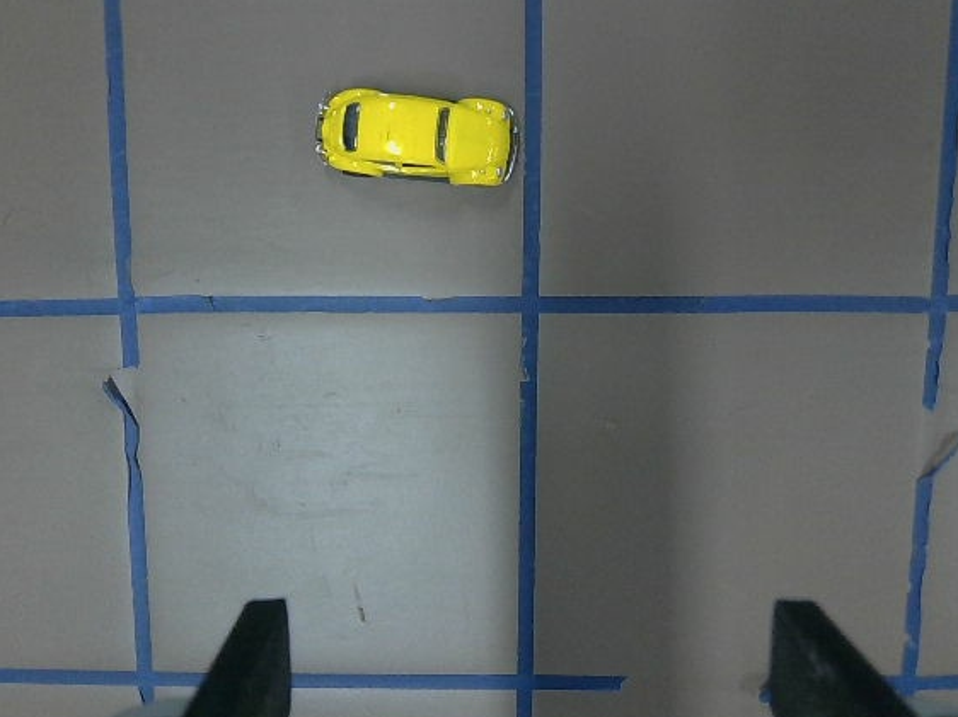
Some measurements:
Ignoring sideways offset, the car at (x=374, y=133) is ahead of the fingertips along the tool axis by 28 cm.
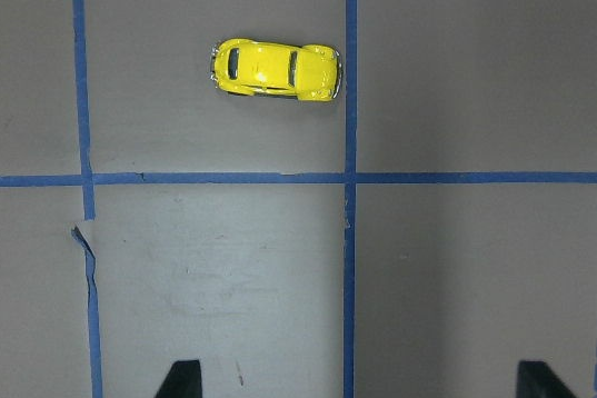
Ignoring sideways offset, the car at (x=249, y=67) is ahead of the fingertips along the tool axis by 28 cm.
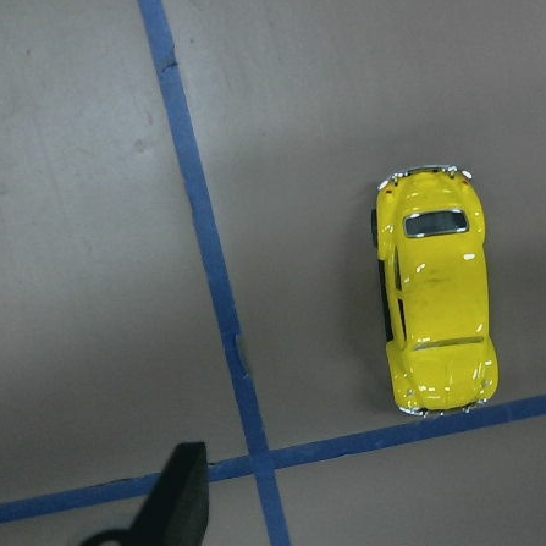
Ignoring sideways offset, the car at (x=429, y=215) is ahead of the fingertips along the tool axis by 8 cm.
